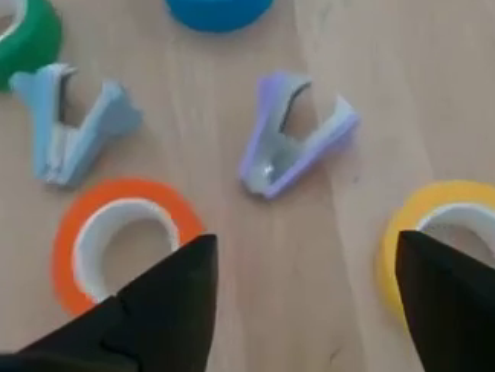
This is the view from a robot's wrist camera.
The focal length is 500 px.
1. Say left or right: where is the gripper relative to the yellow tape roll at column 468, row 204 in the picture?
Left.
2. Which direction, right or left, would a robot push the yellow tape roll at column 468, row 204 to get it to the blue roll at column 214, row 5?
Left.
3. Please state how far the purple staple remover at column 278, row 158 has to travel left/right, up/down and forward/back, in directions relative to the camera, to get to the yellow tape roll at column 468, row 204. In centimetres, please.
7.3cm to the right, 1.8cm down, 2.4cm back.
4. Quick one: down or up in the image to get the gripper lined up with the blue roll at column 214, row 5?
Up.
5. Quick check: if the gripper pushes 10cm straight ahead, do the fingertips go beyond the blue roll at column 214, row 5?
No.
